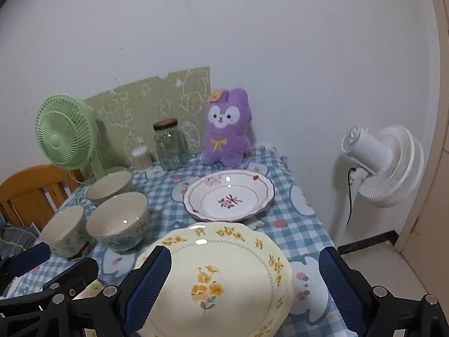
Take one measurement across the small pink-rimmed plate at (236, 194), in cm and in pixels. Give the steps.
Actual size ≈ 17.6 cm
Opposite edges: (184, 195), (274, 195)
Apparent size = 274 - 184 = 90 px
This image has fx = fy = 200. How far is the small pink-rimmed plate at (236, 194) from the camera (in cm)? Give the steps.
Distance = focal length * actual size / apparent size = 200 * 17.6 / 90 = 39.1 cm
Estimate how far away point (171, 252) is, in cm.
28.9
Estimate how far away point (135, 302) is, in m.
0.065
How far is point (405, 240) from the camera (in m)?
0.963
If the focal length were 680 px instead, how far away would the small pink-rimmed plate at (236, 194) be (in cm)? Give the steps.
Distance = focal length * actual size / apparent size = 680 * 17.6 / 90 = 133.0 cm
